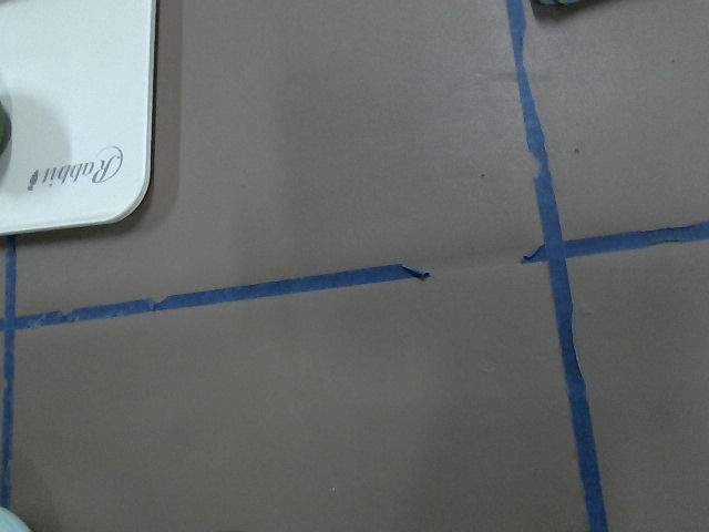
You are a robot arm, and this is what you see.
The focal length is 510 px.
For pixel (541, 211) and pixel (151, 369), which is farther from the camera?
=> pixel (151, 369)
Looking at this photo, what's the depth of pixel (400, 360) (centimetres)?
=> 31.1
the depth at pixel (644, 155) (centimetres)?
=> 29.3
